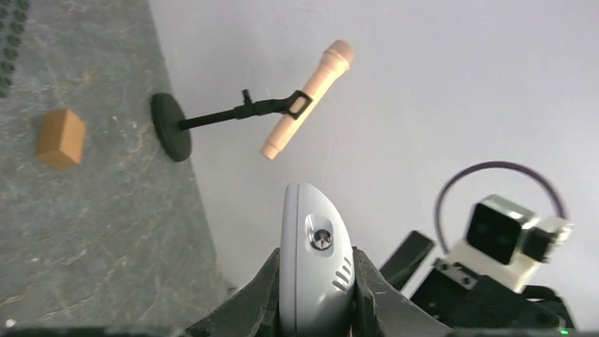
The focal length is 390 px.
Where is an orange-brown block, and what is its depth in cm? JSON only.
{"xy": [63, 132], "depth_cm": 34.4}
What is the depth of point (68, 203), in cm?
36.5
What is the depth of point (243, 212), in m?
0.789
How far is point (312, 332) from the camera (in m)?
0.101
